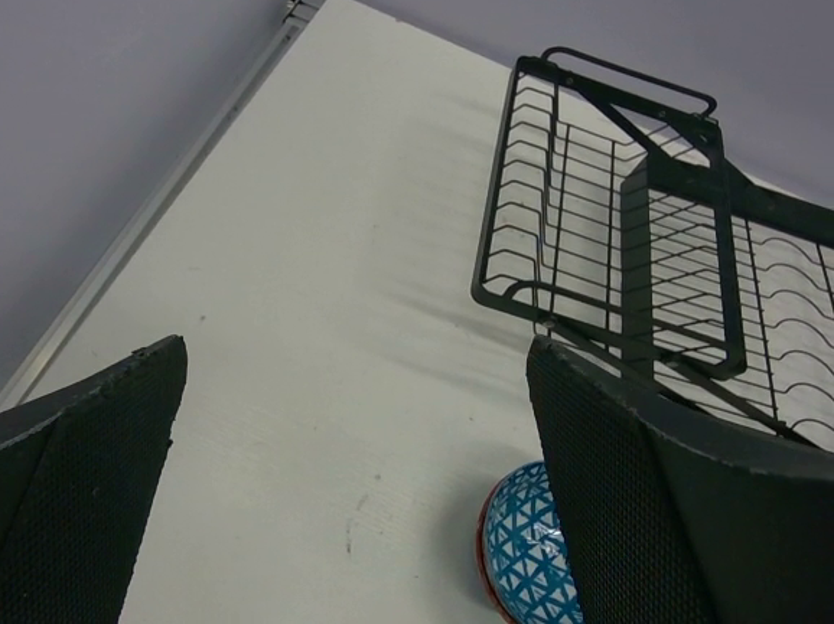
### L/R offset to the blue-patterned bowl located at (x=521, y=552) from the tips?
[1] right 0.103 m
[2] left 0.103 m
1

### What forward distance along the tool axis separates the fingertips from the blue-patterned bowl located at (x=521, y=552)?
[1] 0.019 m
[2] 0.006 m
[3] 0.034 m
[4] 0.010 m
3

